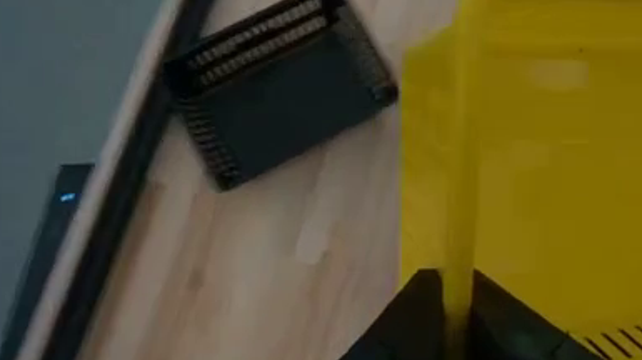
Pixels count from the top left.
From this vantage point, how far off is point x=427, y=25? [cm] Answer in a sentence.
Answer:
Point x=427, y=25 has a depth from the camera of 46.8cm.
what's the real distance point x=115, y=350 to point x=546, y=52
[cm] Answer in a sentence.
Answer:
The vector from point x=115, y=350 to point x=546, y=52 has a length of 40.0cm.
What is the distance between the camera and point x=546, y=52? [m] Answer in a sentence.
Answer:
From where the picture was taken, point x=546, y=52 is about 0.153m away.
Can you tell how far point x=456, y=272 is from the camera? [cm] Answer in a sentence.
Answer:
The distance from the camera to point x=456, y=272 is 8.3cm.
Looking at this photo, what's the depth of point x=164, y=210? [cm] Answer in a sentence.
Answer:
The z-distance from the camera to point x=164, y=210 is 45.6cm.
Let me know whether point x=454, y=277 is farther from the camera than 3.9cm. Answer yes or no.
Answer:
yes
